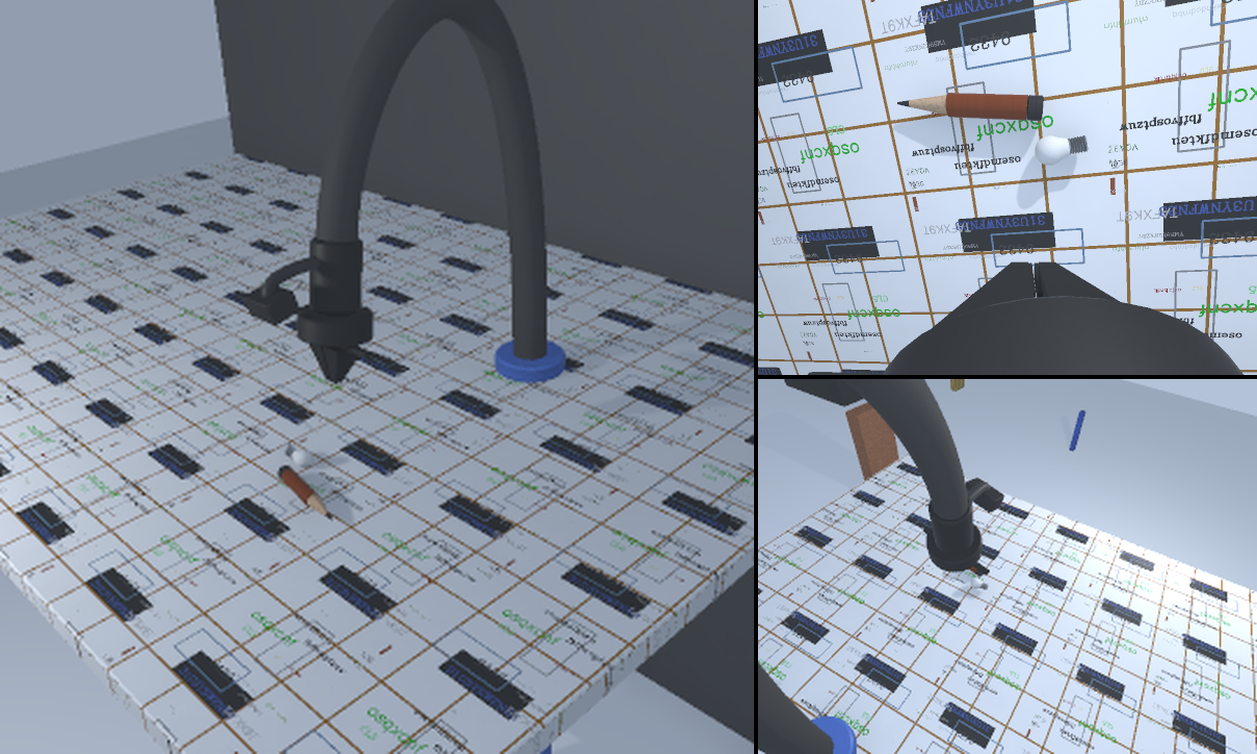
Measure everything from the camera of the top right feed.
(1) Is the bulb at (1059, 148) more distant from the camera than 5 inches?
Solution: yes
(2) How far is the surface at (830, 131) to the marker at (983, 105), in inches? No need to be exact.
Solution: 5 inches
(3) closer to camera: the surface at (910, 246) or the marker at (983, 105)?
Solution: the marker at (983, 105)
